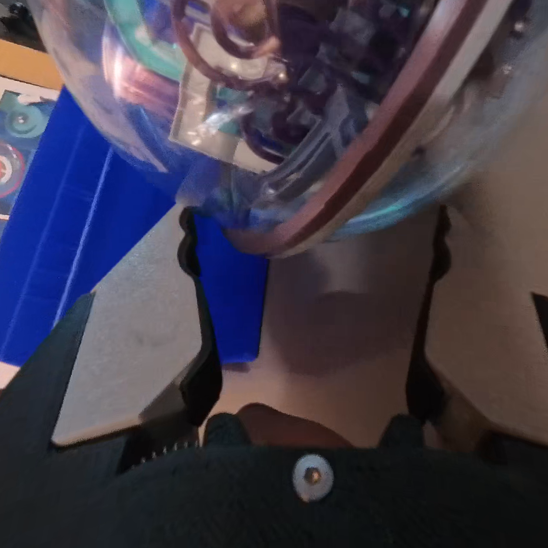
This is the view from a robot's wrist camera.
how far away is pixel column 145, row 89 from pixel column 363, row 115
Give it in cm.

5.1 centimetres

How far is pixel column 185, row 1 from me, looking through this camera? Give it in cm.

6.7 centimetres

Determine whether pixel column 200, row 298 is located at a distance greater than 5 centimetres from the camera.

yes

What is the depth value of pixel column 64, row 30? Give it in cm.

8.4 centimetres

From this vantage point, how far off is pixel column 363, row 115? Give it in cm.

6.9 centimetres

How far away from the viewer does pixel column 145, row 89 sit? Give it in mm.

81 millimetres

